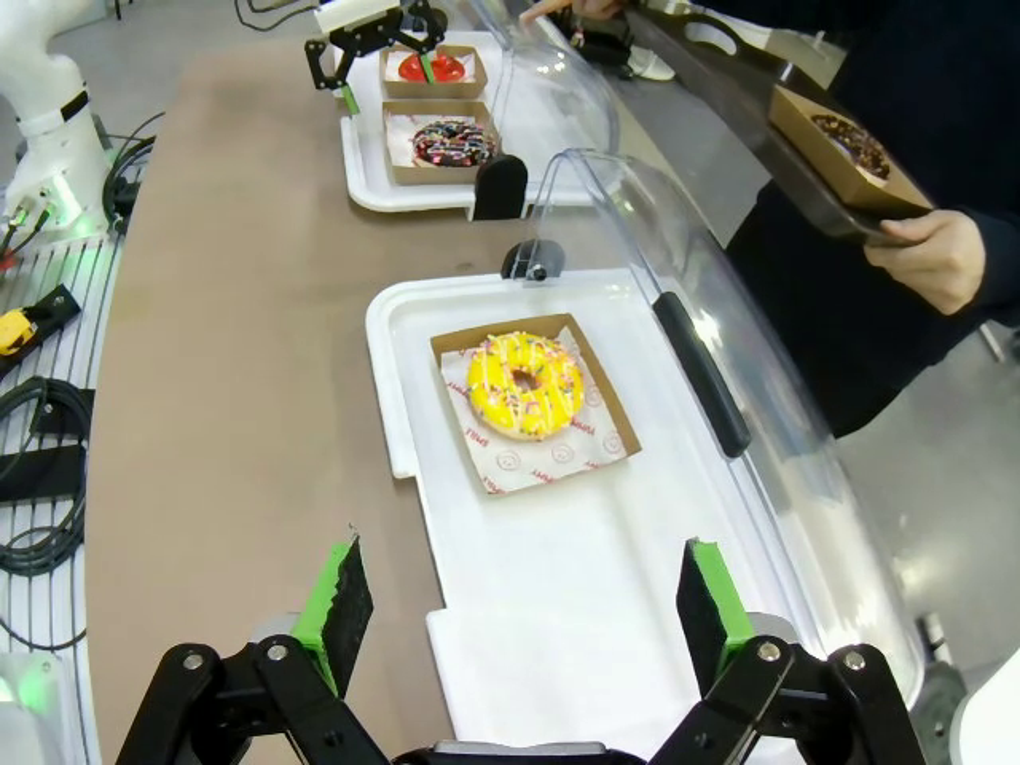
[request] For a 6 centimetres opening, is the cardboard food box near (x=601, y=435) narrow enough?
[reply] nope
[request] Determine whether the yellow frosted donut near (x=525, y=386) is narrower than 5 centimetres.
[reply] nope
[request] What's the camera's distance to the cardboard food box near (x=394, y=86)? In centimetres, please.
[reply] 67.7 centimetres
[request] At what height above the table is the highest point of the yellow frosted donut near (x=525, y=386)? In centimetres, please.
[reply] 3.5 centimetres
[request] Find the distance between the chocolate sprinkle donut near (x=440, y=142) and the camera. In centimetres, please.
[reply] 59.8 centimetres
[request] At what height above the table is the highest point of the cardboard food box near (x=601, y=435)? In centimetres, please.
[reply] 2.7 centimetres
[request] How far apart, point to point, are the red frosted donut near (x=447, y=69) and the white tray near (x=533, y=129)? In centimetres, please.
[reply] 15.4 centimetres
